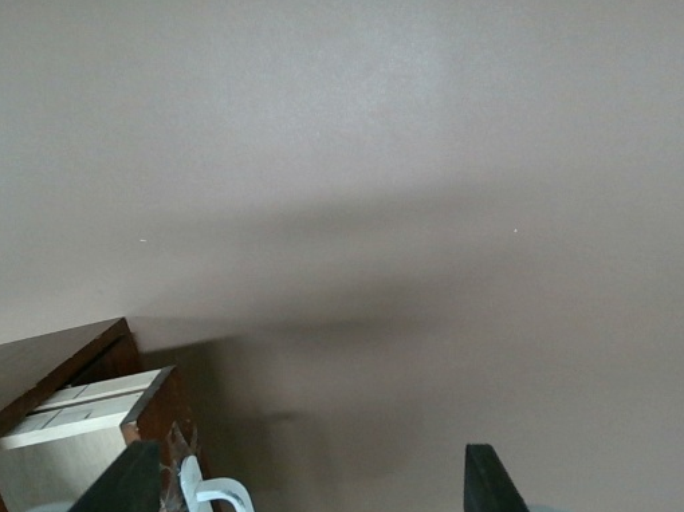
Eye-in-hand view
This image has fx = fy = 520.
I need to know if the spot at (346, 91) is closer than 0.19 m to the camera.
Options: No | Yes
No
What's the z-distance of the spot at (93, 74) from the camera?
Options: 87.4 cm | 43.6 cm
43.6 cm
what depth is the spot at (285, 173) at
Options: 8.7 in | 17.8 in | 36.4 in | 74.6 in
17.8 in
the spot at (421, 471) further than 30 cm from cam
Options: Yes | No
Yes
